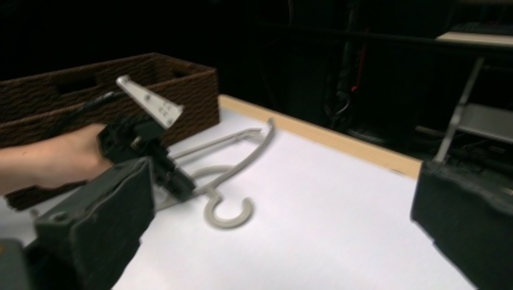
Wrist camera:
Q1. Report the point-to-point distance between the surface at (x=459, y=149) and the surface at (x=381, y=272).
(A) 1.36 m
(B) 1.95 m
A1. B

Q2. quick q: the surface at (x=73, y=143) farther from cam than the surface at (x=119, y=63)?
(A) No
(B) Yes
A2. A

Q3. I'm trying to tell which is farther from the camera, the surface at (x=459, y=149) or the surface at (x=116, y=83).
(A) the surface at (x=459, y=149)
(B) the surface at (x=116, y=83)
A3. A

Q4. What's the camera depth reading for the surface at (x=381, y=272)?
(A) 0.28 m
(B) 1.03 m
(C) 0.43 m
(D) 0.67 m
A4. A

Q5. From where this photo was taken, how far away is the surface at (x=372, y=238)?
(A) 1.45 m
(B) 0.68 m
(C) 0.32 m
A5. C

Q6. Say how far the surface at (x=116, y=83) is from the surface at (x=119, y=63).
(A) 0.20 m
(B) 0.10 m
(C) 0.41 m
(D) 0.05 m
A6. D

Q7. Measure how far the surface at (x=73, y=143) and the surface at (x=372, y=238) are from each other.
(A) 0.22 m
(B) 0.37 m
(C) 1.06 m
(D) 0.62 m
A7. B

